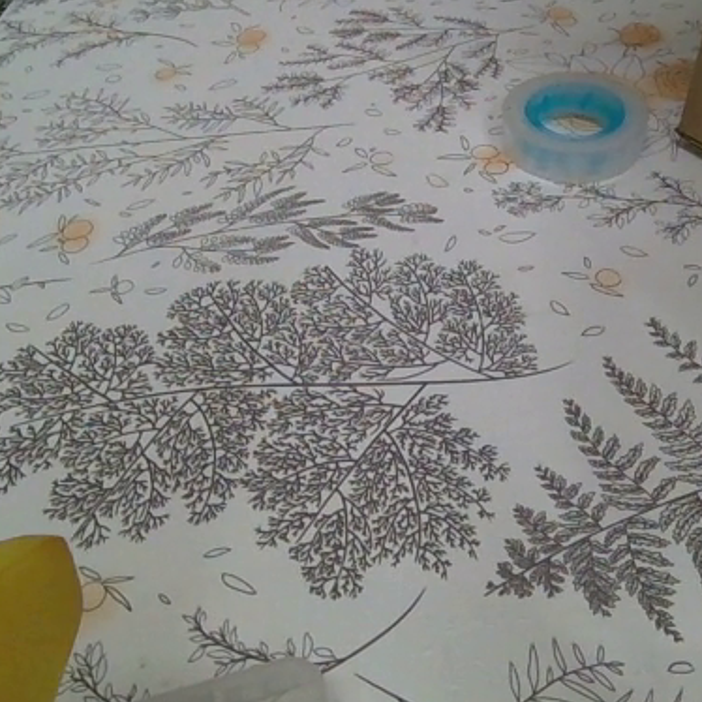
Is the small blue roll narrow enough for gripper fingers that max out at 1 inch? -> no
Which way, right or left, should the small blue roll be shifted to be centred horizontally in the image? -> left
